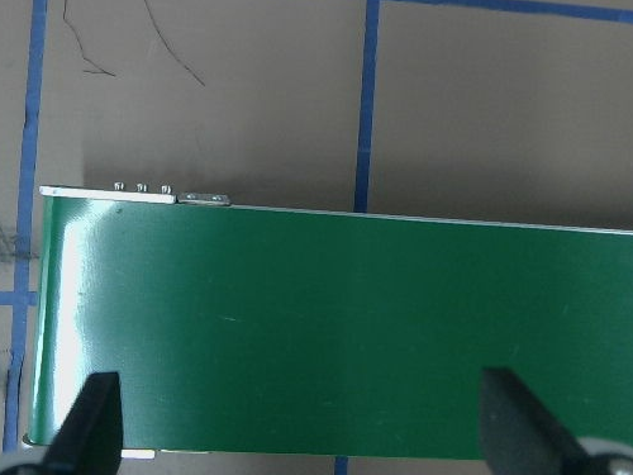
Question: What's the approach-axis offset to the green conveyor belt near <347, 336> from the fingertips? Roughly is fine. Spell it out.
Answer: Twenty centimetres.

Question: Where's the green conveyor belt near <347, 336> relative to the claw, left or right?
Answer: Right.

